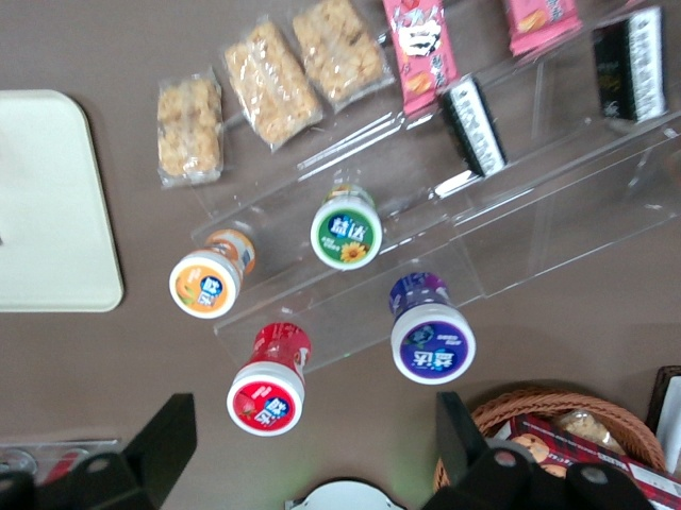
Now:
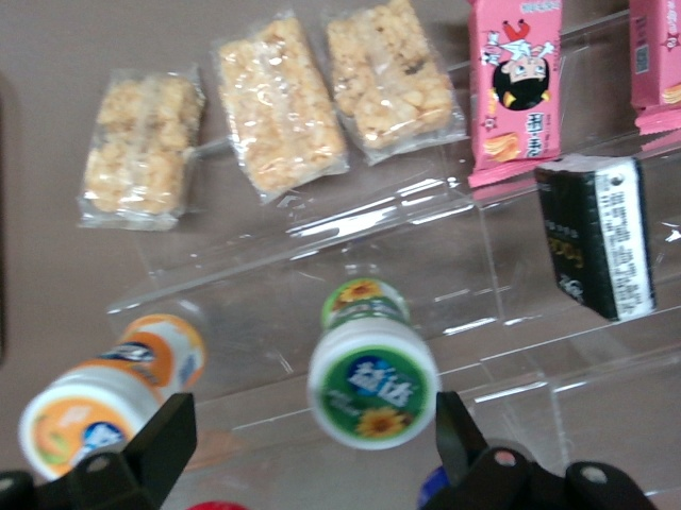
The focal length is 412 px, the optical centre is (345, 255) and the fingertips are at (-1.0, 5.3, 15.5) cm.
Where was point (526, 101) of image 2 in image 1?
[427, 48]
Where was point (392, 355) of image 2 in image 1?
[350, 212]
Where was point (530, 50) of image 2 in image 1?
[423, 13]
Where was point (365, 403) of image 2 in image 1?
[342, 242]
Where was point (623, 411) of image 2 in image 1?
[500, 229]
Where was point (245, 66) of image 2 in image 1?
[243, 61]
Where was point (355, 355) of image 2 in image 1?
[331, 215]
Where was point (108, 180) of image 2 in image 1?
[173, 154]
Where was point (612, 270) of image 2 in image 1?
[474, 146]
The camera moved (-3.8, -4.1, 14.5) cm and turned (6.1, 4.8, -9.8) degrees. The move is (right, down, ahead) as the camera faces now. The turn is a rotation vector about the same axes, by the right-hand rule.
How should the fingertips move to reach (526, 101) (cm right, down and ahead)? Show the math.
Match in image 1: (427, 48)
Lens distortion: small
Without the rotation = (427, 48) rotated by (-6.1, -4.8, 9.8) degrees = (417, 116)
Shift in x = 417 - 526 = -109 px
Pixels from centre = 417 - 345 = 72 px
Depth = (focal length × move right - pixels from centre × move ahead) / shift = (412 × (-3.8) - 72 × 14.5) / (-109) = (-1565.6 - 1044) / (-109) = -2609.6 / (-109) = 23.9 cm
Right of the camera ≈ 10.6 cm
Down from the camera ≈ -9.1 cm
From the fingertips = (right, down, depth) - fingertips = (10.6, -9.1, 23.9) - (-1.0, 5.3, 15.5) = (11.6, -14.4, 8.4) cm
Is that point where the fingertips would close? no
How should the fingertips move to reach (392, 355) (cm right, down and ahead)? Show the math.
Match in image 1: (350, 212)
Lens distortion: small
Without the rotation = (350, 212) rotated by (-6.1, -4.8, 9.8) degrees = (319, 254)
Shift in y = 254 - 355 = -101 px
Pixels from centre = 254 - 255 = -1 px
Depth = (focal length × move down - pixels from centre × move ahead) / shift = (412 × (-4.1) - (-1) × 14.5) / (-101) = (-1689.2 - (-14.5)) / (-101) = -1674.7 / (-101) = 16.6 cm
Right of the camera = (x - centre x) × depth / focal length = (392 - 345) × 16.6 / 412 = 1.9 cm
Down from the camera = (y - centre y) × depth / focal length = (355 - 255) × 16.6 / 412 = 4.0 cm
From the fingertips = (right, down, depth) - fingertips = (1.9, 4.0, 16.6) - (-1.0, 5.3, 15.5) = (2.9, -1.3, 1.1) cm
Is that point where the fingertips would close? maybe
